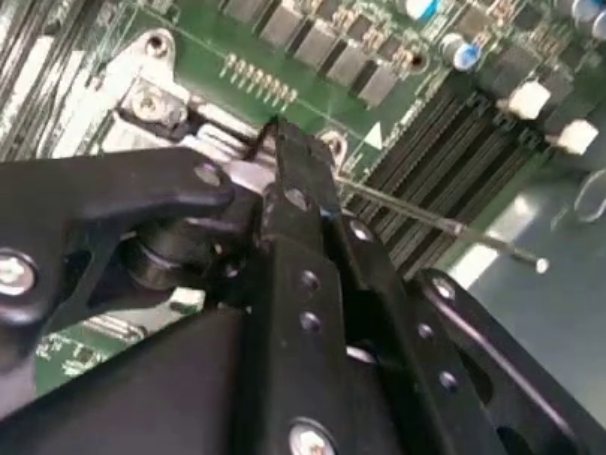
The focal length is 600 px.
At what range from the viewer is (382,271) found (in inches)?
4.67

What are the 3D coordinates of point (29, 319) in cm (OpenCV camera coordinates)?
(-3.1, 1.1, 6.6)

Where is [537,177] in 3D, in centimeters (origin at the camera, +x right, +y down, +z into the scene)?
(7.4, -1.6, 19.3)

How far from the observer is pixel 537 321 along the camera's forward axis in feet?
0.59

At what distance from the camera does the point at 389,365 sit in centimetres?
9.5

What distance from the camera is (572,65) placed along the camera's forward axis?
17.4cm

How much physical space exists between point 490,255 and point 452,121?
5.2cm

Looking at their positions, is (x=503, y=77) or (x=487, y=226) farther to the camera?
(x=487, y=226)

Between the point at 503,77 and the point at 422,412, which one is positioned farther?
the point at 503,77

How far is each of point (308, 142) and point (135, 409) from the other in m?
0.10

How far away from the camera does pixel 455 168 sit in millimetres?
183

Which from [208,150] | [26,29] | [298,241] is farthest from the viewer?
[208,150]

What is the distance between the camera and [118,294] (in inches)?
4.18

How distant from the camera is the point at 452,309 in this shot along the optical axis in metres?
0.12

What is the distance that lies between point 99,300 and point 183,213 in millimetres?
21

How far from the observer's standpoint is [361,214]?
186 millimetres

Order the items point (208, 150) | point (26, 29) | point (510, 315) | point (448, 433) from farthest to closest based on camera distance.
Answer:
point (510, 315)
point (208, 150)
point (26, 29)
point (448, 433)

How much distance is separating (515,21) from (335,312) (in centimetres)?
11.1

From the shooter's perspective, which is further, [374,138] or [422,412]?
[374,138]

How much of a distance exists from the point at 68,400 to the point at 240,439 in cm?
2.0

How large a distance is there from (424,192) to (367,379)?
0.337ft

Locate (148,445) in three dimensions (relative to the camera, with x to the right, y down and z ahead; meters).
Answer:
(-0.017, 0.024, 0.064)

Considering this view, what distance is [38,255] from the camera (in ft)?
0.24
